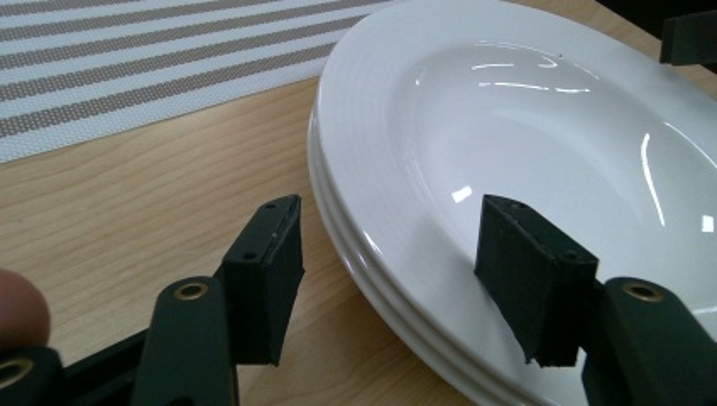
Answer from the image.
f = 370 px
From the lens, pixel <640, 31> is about 38.0 centimeters away.
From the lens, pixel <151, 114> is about 17.5 centimeters away.
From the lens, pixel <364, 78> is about 15.1 centimeters away.
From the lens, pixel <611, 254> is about 16.5 centimeters away.
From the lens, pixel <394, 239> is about 11.1 centimeters away.
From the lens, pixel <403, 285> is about 10.2 centimeters away.
